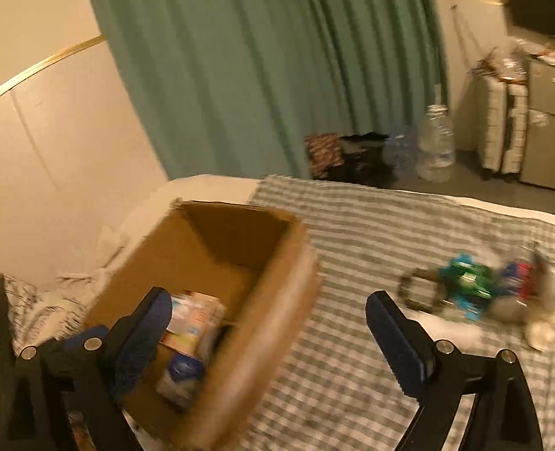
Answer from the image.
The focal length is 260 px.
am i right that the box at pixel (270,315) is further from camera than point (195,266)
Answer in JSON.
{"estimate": false}
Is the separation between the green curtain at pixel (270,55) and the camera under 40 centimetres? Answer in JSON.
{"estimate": false}
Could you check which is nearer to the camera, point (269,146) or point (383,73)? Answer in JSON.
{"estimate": "point (269,146)"}
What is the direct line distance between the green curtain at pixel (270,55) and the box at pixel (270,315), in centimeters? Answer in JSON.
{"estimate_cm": 127.9}
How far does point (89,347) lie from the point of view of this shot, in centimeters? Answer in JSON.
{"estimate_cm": 6.0}
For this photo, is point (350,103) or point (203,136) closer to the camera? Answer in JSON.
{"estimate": "point (203,136)"}
